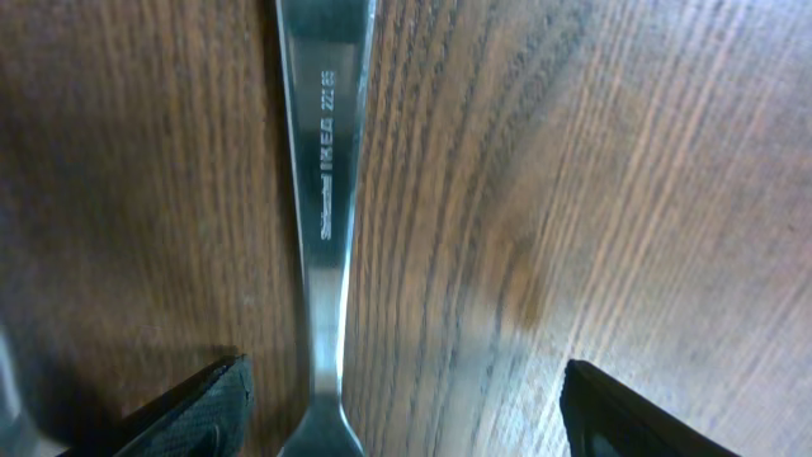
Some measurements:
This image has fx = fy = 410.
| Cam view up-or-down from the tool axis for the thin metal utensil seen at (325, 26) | Up |
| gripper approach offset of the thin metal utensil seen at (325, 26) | 5 mm |
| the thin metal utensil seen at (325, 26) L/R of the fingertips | Left |
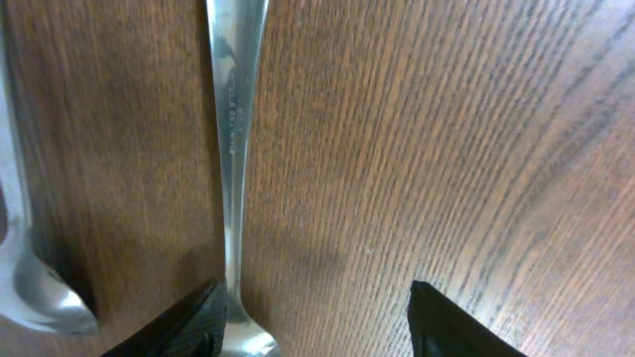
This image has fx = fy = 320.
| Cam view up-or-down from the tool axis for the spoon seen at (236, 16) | Up |
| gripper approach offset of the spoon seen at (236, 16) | 29 mm |
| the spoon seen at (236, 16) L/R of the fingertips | Left |
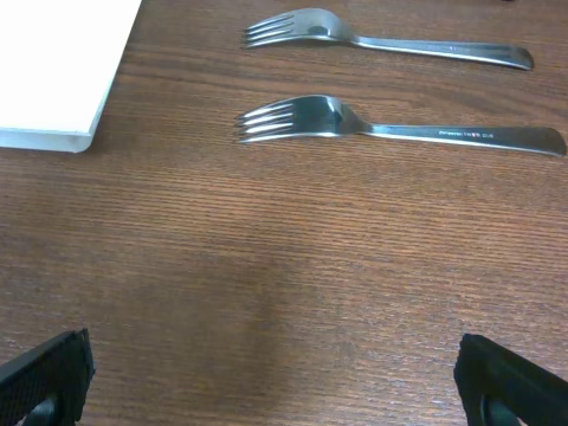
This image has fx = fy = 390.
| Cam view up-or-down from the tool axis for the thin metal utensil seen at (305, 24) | Up |
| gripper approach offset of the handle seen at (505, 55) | 202 mm |
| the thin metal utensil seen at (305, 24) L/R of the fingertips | Right |
